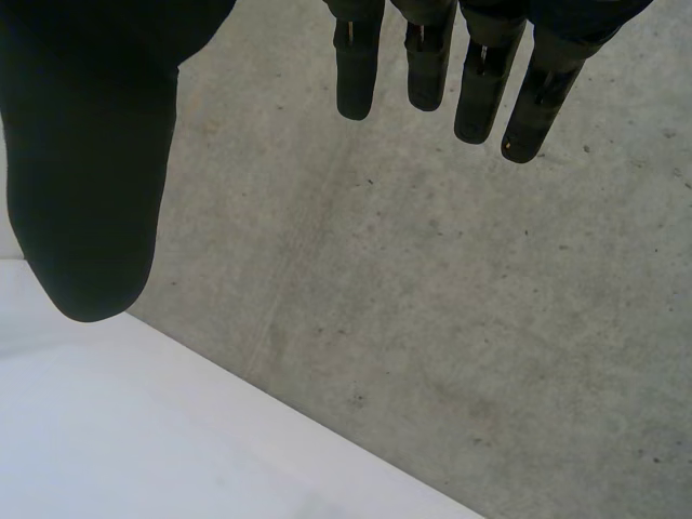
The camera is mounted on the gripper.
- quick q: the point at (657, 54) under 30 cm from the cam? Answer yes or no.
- No.
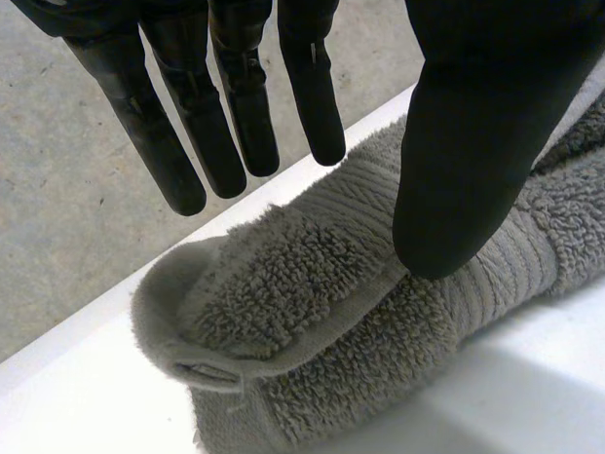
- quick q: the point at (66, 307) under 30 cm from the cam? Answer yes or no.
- No.
